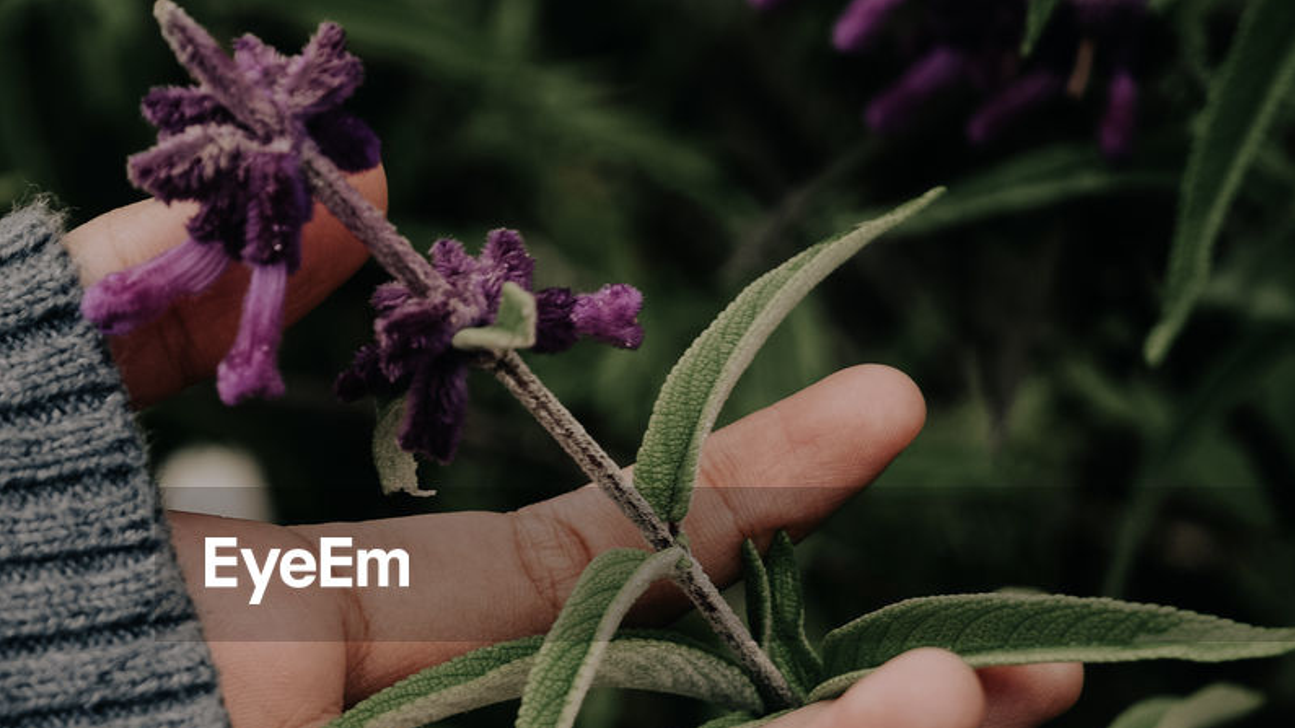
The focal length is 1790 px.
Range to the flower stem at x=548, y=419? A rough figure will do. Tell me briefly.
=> Close to 0.21m.
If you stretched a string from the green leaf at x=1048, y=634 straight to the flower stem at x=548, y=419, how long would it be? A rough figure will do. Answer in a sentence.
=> The distance is about 0.06m.
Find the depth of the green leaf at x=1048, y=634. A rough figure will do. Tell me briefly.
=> Somewhere near 0.21m.
